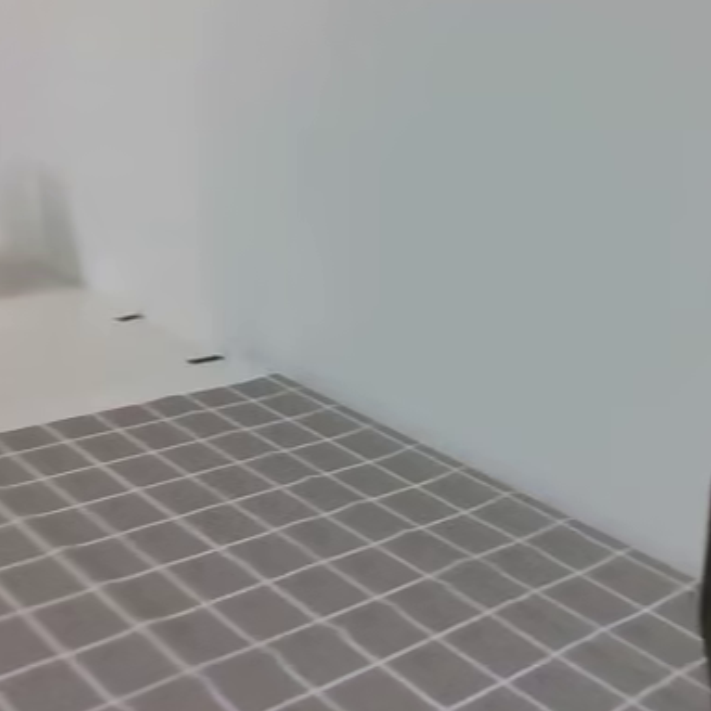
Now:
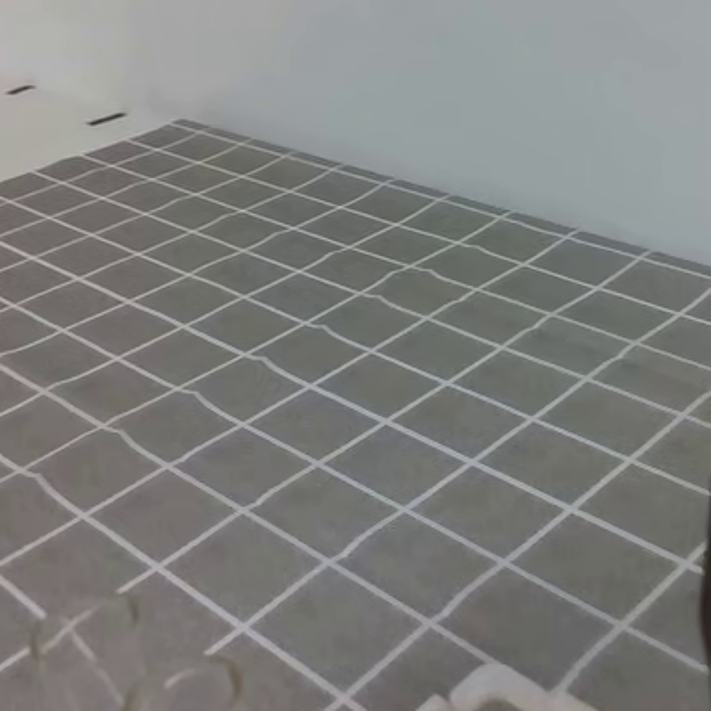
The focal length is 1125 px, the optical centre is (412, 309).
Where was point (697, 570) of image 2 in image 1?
out of view
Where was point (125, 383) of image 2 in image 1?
[212, 630]
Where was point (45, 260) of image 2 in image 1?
[147, 494]
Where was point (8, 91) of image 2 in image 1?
[118, 318]
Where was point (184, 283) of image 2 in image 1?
[270, 537]
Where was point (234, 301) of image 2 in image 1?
[313, 564]
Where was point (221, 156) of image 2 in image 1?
[309, 416]
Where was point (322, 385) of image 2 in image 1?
[389, 664]
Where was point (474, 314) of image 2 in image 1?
[531, 617]
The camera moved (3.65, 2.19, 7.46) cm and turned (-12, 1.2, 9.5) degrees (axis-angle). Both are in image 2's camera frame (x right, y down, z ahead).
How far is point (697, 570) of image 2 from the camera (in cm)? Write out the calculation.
Same point in image 1: out of view, so can't triangulate
Depth ≈ 38.2 cm
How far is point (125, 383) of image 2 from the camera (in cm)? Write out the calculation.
Same point in image 1: (212, 630)
Lens distortion: small
Corrected for the turn = (212, 630) rotated by (12, -1.2, -9.5) degrees = (231, 417)
Parallax in x = 231 − 125 = 106 px
Pixels from centre = 231 − 412 = -181 px
Depth = (focal length × move right − pixels from centre × move ahead) ÷ parallax = (1125 × 3.65 − (-181) × 7.46) ÷ 106 = (4106.25 − (-1350.26)) ÷ 106 = 5456.51 ÷ 106 = 51.5 cm
